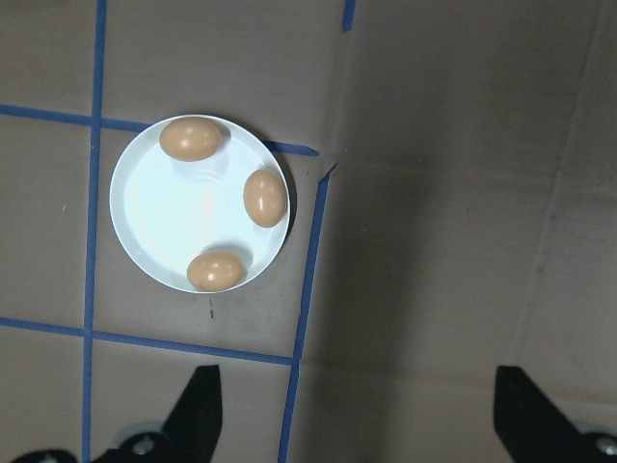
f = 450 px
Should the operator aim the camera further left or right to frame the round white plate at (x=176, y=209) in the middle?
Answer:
Left
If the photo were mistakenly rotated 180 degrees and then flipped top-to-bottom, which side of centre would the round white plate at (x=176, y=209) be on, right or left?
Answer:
Right
